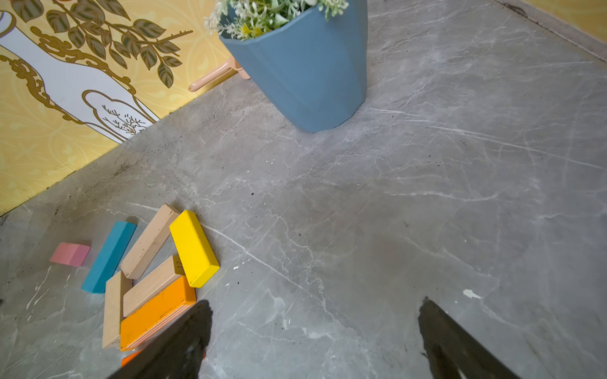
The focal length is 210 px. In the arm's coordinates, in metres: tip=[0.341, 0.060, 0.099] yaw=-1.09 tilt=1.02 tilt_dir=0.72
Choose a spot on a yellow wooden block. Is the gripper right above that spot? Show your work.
Yellow wooden block: at (193, 247)
Where the gripper would land: (353, 316)
Offset right in the image ≈ -0.174 m
Offset up in the image ≈ 0.064 m
Image right, in the arm's axes = (cos(yaw), sin(yaw)) = (cos(-1.09), sin(-1.09)) = (0.462, -0.887)
Image up, in the arm's axes = (-sin(yaw), cos(yaw)) = (0.887, 0.462)
Move = offset right × image right + offset up × image up = -0.174 × (0.462, -0.887) + 0.064 × (0.887, 0.462) = (-0.024, 0.184) m
Target = tip + move = (0.341, 0.060) + (-0.024, 0.184) = (0.317, 0.244) m
Distance to move = √((-0.024)² + 0.184²) = 0.186 m
Lined up (within 0.02 m)? 0.186 ≥ 0.02, so no
